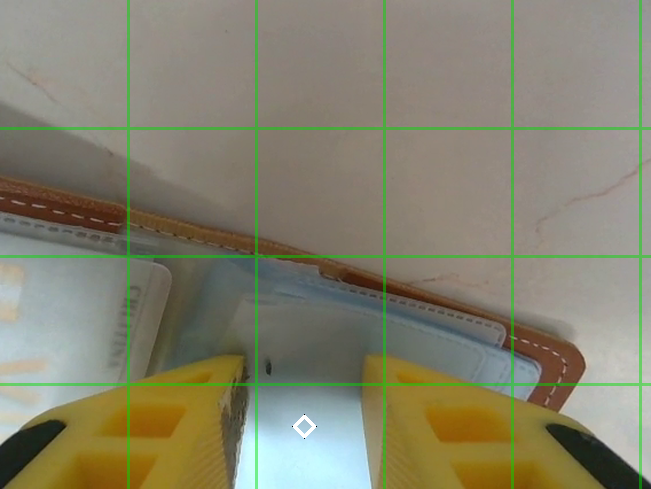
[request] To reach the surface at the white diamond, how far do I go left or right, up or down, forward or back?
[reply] Right: 0.0 in; down: 0.4 in; back: 0.2 in
